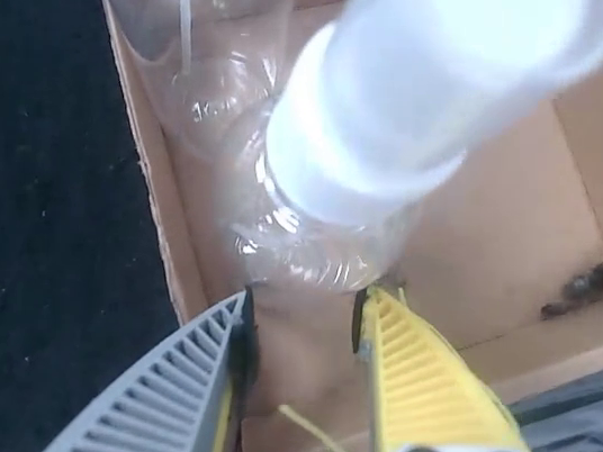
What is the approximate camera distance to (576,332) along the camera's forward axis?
0.159 meters

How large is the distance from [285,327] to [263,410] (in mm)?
28

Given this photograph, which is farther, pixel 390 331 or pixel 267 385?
pixel 267 385

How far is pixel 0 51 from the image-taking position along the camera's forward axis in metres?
0.198

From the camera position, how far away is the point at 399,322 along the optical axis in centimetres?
11.8

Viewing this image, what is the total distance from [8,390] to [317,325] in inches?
4.10

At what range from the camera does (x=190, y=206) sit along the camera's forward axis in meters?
0.187

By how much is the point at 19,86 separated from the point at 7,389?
11.0 centimetres

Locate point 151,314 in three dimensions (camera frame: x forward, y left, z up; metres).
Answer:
(0.178, 0.052, -0.031)

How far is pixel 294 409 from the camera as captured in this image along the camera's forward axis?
167 millimetres

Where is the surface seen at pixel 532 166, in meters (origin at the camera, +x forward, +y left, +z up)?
(0.202, -0.091, 0.023)

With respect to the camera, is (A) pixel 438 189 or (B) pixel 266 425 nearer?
(B) pixel 266 425

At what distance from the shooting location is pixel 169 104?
18.5cm

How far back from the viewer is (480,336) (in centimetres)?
18.5

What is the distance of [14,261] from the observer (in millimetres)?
179

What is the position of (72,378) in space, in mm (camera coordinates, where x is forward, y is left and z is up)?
(171, 76, -51)

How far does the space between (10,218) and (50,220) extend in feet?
0.044

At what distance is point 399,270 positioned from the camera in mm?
188

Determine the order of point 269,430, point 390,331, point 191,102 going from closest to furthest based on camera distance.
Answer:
point 390,331
point 269,430
point 191,102

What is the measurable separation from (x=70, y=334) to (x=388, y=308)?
0.372 feet

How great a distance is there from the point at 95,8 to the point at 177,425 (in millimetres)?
178

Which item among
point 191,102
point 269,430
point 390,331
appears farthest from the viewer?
point 191,102

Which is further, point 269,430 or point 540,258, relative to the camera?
point 540,258
